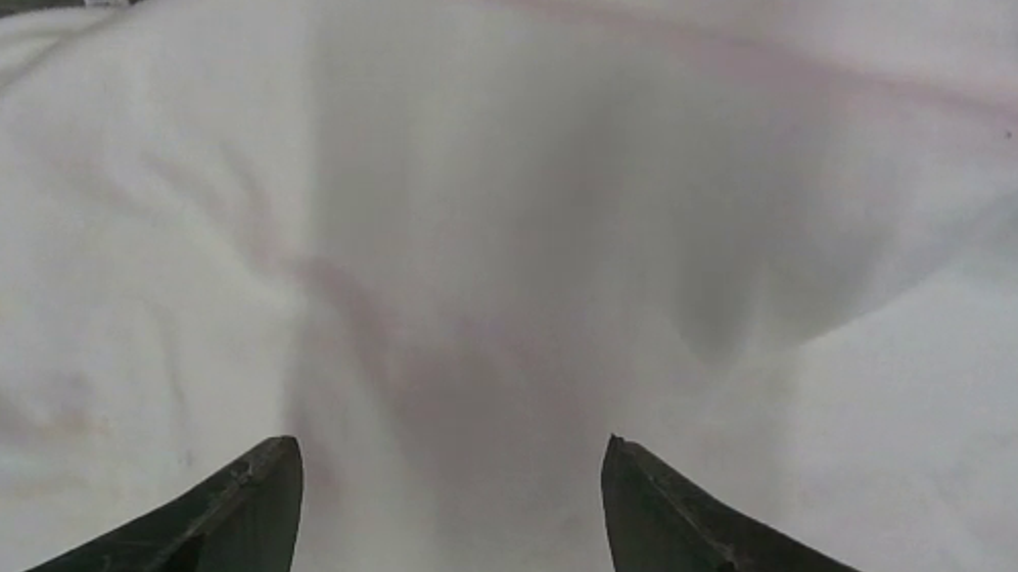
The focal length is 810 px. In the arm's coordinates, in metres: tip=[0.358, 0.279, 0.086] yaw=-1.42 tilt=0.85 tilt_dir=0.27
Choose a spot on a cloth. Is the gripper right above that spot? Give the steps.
Cloth: pixel (855, 103)
Going straight down, the gripper lands at: (487, 420)
Offset right in the image ≈ 0.081 m
Offset up in the image ≈ 0.071 m
Image right, in the arm's axes = (cos(yaw), sin(yaw)) = (cos(-1.42), sin(-1.42)) = (0.150, -0.989)
Image up, in the arm's axes = (-sin(yaw), cos(yaw)) = (0.989, 0.150)
Move = offset right · image right + offset up · image up = 0.081 · (0.150, -0.989) + 0.071 · (0.989, 0.150) = (0.082, -0.069) m
Target = tip + move = (0.358, 0.279) + (0.082, -0.069) = (0.440, 0.210) m
Distance to move = √(0.082² + (-0.069)²) = 0.107 m
Lined up (within 0.02 m)? 0.107 ≥ 0.02, so no
